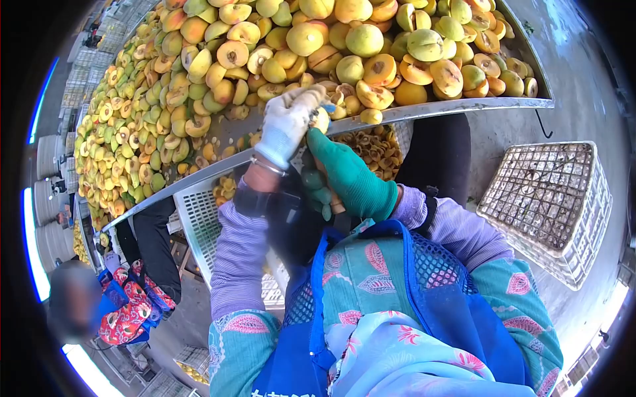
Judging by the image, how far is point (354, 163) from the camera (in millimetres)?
228

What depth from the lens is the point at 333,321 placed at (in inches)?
7.31

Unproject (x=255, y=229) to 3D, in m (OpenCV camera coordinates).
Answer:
(-0.107, 0.039, 0.260)

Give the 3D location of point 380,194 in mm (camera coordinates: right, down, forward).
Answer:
(54, -7, 232)

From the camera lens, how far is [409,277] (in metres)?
0.169

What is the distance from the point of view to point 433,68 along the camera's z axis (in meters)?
0.242

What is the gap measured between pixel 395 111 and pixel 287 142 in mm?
175

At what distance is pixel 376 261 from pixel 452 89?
0.287 metres

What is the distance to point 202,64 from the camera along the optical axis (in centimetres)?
25.1

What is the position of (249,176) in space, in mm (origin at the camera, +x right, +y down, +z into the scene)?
(-108, -31, 246)

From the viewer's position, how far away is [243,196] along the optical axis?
24.5 cm

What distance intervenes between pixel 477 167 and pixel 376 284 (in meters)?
0.739

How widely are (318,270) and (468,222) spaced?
21.2cm

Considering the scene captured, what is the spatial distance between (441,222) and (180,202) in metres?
0.799

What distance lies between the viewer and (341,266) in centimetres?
23.8

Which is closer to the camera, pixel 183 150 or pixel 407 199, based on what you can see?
pixel 407 199

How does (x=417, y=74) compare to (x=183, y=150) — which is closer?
(x=417, y=74)

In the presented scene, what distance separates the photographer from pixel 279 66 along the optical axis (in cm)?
29.3

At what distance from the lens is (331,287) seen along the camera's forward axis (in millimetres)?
218

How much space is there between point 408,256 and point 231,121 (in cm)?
42.4
